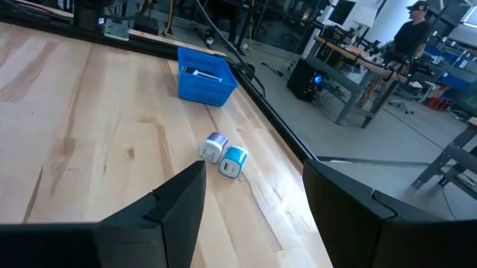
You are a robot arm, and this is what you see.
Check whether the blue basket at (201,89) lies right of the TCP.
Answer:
no
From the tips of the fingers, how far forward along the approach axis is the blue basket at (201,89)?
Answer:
approximately 36.4 cm
